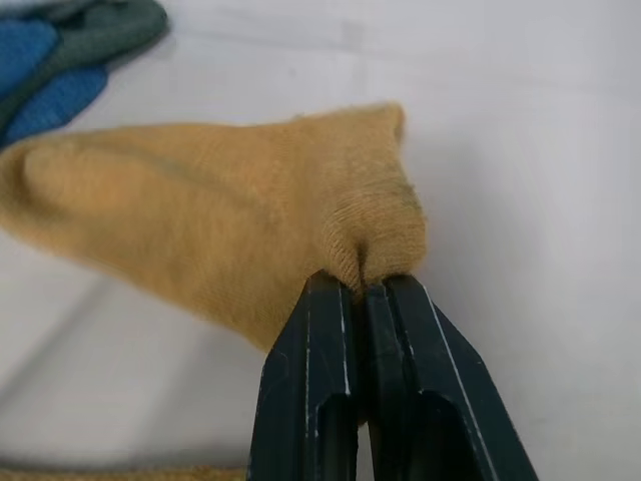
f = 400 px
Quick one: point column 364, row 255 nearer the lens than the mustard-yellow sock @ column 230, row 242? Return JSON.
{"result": true}

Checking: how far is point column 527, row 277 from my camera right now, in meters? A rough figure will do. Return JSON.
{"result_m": 0.12}

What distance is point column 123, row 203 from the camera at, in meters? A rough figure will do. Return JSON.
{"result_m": 0.13}

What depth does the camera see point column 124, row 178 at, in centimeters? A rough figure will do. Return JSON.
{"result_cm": 14}

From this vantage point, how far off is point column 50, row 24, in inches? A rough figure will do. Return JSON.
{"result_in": 8}

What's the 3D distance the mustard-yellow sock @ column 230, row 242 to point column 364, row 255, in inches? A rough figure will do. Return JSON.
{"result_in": 2}

